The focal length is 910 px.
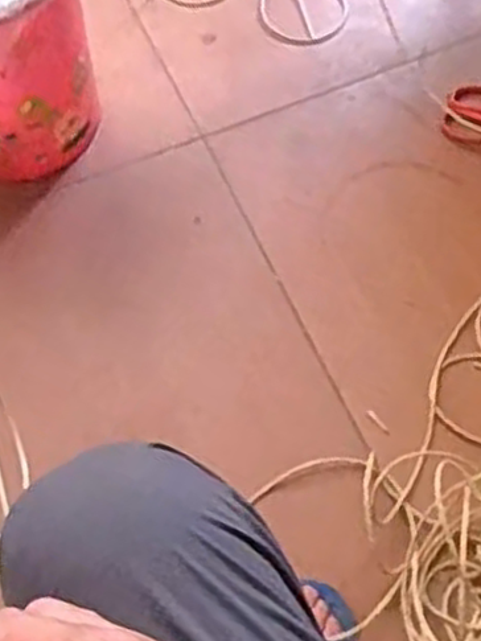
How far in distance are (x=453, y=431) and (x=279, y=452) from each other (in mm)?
181

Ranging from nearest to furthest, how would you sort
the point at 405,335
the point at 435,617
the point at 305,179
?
the point at 435,617 → the point at 405,335 → the point at 305,179

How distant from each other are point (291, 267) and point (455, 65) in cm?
34.2

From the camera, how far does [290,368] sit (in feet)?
3.192

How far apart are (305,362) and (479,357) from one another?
0.607ft

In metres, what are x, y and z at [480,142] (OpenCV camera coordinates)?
(0.284, -0.208, 1.065)

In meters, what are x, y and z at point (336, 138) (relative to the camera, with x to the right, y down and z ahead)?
(0.118, -0.219, 1.110)

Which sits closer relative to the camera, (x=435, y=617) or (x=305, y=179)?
(x=435, y=617)

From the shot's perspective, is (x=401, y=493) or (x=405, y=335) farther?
(x=405, y=335)

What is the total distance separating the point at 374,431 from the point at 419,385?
0.231 feet

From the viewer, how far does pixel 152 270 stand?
1.031 m

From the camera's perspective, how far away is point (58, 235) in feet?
3.416

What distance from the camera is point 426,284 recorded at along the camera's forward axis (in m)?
0.997

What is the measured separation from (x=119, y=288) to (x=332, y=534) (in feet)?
1.190

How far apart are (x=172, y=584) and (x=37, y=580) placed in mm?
58

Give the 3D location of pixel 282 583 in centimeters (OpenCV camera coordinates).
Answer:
(2.1, 12.7, 42.9)

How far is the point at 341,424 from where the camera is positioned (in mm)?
937

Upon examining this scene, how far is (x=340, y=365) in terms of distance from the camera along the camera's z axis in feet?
3.182

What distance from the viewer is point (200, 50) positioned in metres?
1.166

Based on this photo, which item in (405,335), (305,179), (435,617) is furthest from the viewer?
(305,179)

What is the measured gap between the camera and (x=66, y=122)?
1.045 metres

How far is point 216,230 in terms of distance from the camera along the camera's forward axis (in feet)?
3.453
